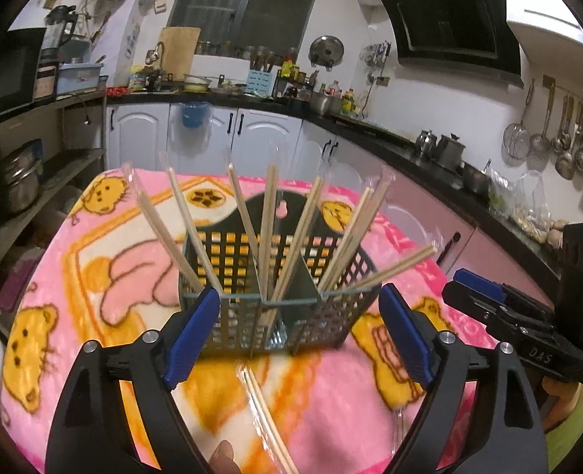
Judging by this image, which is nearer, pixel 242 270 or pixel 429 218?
pixel 242 270

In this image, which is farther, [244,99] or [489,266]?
[244,99]

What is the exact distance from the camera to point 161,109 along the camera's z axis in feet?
3.372

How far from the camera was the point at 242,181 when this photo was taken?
59.5 centimetres

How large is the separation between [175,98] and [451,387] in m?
1.451

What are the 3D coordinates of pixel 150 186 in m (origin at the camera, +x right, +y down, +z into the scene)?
(-0.334, -0.116, 0.470)

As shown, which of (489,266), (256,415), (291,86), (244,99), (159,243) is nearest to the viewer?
(256,415)

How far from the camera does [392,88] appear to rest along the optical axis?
4.219 ft

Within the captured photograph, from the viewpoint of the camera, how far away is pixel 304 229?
0.718 feet

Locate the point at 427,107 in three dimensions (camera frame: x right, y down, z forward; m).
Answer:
(0.796, -0.755, 1.047)

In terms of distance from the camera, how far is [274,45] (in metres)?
1.428

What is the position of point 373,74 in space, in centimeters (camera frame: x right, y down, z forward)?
(63.7, -126.2, 142.4)

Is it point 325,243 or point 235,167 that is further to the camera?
point 235,167

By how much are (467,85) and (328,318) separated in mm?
1343

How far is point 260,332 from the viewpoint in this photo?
20.5 cm

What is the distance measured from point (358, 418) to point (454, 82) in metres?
1.458

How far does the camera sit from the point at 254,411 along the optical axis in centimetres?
17.7

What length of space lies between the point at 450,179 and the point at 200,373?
0.769m

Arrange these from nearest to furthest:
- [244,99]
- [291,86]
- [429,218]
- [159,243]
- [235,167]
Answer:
[159,243]
[429,218]
[244,99]
[235,167]
[291,86]

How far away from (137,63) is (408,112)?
1993 millimetres

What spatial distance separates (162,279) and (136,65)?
187.1 centimetres

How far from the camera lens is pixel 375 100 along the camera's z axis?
1.449 metres

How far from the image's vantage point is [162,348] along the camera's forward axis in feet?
0.226
